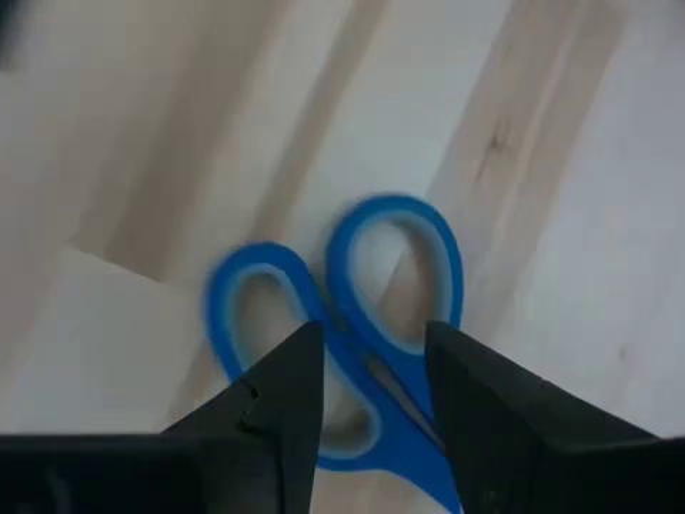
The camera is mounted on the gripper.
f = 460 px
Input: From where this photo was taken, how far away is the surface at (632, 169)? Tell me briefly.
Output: Depth: 15.0 centimeters.
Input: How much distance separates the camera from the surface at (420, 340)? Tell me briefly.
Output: 13.7 centimeters from the camera.
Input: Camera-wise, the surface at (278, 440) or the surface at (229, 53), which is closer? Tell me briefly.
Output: The surface at (278, 440), by the look of it.
